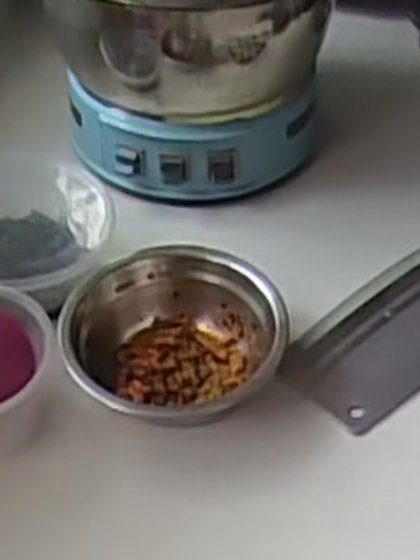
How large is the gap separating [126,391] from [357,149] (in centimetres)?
32.4

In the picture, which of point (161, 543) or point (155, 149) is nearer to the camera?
point (161, 543)

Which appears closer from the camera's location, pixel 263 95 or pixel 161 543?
pixel 161 543

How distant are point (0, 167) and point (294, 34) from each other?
26.3 centimetres

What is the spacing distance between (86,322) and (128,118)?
0.191 m

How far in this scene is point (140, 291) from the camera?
728 millimetres

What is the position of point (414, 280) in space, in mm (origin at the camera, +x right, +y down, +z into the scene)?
(157, 1, 769)

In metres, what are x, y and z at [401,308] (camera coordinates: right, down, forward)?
(0.144, 0.022, 0.755)

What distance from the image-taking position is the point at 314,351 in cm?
73.6

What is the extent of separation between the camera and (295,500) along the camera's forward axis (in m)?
0.651

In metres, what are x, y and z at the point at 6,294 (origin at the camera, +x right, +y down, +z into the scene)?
(-0.137, 0.010, 0.688)

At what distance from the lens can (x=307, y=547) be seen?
24.68 inches

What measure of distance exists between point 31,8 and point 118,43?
0.897 ft

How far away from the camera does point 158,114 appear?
79.9 centimetres

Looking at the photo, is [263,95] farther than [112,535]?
Yes

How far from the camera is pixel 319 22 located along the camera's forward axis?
0.845 meters

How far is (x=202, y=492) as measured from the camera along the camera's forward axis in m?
0.659

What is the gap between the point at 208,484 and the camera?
2.174 feet

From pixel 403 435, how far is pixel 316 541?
0.338 ft

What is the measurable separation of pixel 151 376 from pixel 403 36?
56.0 centimetres

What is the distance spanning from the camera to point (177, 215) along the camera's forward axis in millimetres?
841
